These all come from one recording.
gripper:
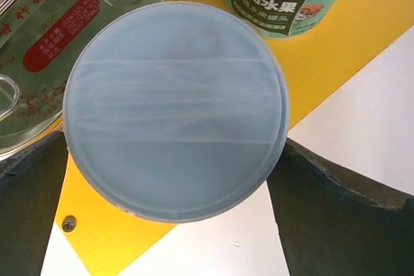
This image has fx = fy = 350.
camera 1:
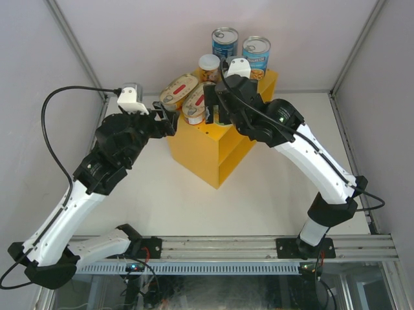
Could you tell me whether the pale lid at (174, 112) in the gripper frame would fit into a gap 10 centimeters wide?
yes
